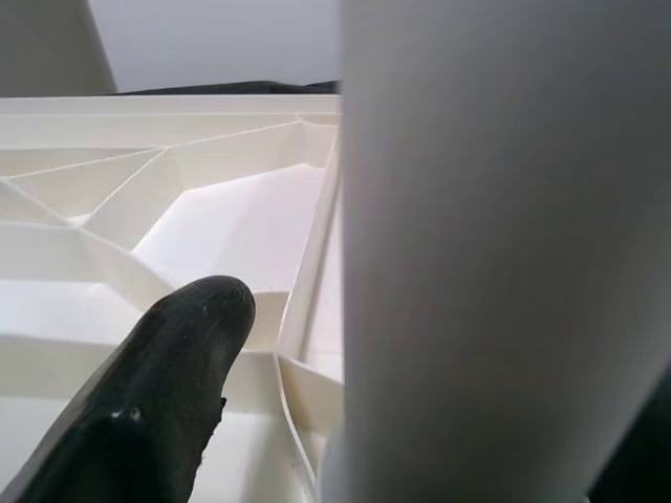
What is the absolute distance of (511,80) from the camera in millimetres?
70

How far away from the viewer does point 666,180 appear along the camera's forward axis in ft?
0.22

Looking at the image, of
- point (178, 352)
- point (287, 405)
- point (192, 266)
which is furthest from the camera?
point (192, 266)

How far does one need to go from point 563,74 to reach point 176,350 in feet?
0.25

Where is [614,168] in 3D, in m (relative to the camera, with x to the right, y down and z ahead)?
(0.045, -0.012, 0.067)

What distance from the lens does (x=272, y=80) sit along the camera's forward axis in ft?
1.54

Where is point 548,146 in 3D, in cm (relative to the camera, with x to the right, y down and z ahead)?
(3.5, -1.7, 6.9)

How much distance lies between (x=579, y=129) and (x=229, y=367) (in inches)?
2.93

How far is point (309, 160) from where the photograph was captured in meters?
0.29

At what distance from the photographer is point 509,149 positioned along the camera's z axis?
0.07 metres

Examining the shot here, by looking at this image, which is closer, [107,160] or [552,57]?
[552,57]

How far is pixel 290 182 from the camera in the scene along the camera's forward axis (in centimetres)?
27.3

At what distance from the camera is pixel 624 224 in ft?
0.23

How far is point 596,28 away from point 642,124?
0.02 meters

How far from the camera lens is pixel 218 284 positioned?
8.8 cm

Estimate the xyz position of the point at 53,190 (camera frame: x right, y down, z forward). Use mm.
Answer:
(-159, -32, 238)

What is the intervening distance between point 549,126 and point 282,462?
3.65 inches

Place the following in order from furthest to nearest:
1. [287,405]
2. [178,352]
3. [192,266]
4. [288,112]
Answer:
1. [288,112]
2. [192,266]
3. [287,405]
4. [178,352]

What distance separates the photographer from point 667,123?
6.6cm

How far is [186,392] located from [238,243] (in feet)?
0.50

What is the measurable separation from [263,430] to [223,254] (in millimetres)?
109

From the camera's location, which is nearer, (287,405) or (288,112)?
(287,405)

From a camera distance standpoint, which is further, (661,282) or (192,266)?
(192,266)
